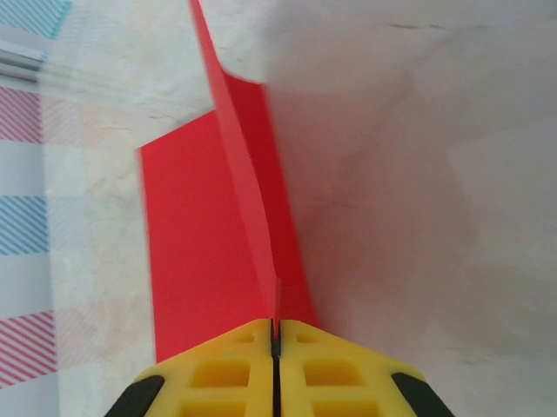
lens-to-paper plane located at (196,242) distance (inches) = 7.3
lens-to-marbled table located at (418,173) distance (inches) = 4.7
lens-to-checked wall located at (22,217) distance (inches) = 19.3
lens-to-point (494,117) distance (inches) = 4.0
